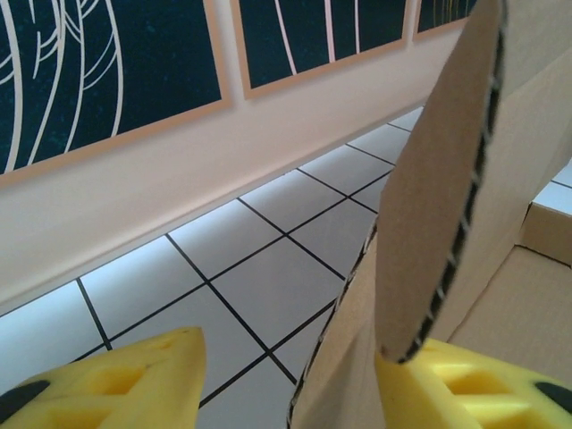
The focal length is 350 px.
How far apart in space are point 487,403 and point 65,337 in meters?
0.346

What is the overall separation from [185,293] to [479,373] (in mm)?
302

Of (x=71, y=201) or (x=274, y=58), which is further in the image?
(x=274, y=58)

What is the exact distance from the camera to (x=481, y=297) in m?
0.305

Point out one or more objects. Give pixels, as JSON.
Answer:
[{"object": "paper box", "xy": [447, 179]}]

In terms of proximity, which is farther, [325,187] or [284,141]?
[284,141]

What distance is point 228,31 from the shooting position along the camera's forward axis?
0.393m

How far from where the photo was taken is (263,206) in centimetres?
43.6

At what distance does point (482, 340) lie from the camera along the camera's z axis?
0.274 meters

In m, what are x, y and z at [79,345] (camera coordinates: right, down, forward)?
(-0.176, 0.111, 0.301)

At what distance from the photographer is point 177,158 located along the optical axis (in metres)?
0.421

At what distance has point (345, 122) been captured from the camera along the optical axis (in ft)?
1.909

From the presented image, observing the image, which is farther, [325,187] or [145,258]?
[325,187]

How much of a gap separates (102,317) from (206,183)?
0.205 m

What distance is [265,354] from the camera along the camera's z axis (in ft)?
0.925

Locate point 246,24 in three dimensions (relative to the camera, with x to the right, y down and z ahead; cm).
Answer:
(-4.4, -22.0, 40.3)

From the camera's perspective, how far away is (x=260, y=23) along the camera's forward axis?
1.353 ft

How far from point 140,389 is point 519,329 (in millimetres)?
311
